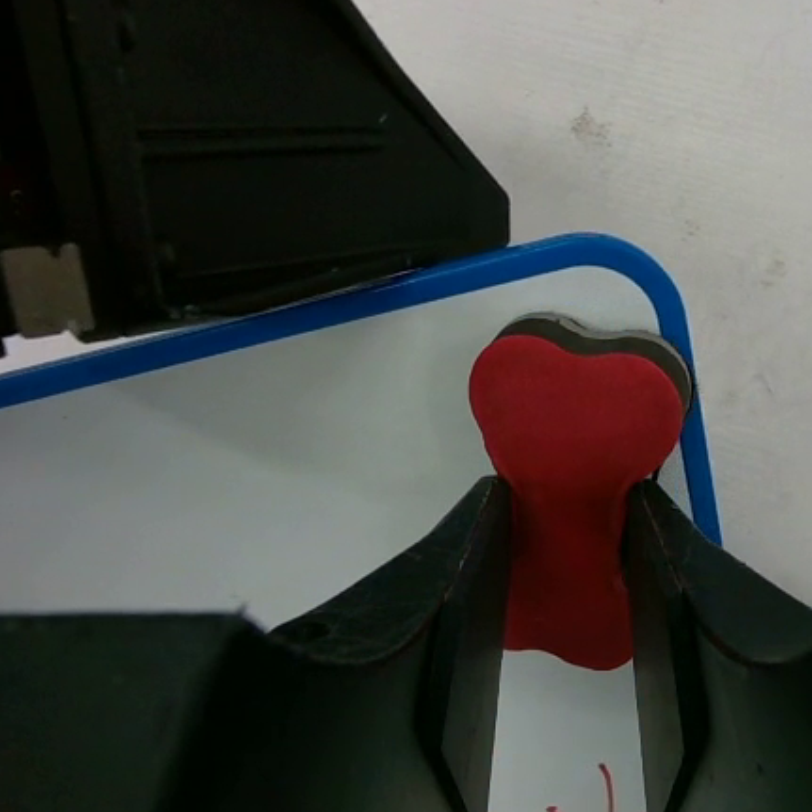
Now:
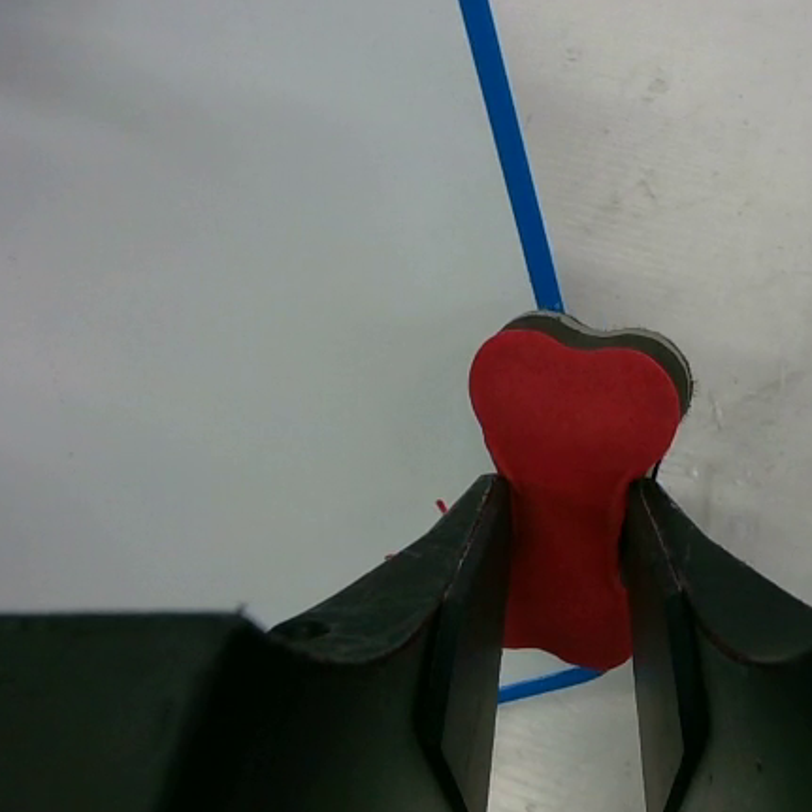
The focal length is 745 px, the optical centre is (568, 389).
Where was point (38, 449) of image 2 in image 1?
hidden
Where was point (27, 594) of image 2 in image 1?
hidden
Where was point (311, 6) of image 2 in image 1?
hidden
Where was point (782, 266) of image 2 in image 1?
out of view
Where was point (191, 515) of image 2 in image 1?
hidden
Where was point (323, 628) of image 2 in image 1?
on the gripper
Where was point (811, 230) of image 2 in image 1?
out of view
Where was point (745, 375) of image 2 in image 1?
out of view
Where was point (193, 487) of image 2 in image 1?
hidden
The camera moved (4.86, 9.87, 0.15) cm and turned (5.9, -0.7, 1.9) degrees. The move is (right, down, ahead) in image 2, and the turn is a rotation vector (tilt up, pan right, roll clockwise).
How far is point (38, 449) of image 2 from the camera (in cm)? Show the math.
Match in image 1: hidden, so can't triangulate
Depth by eye ≈ 26.8 cm
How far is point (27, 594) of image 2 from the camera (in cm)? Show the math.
Match in image 1: hidden, so can't triangulate
Depth by eye ≈ 25.5 cm
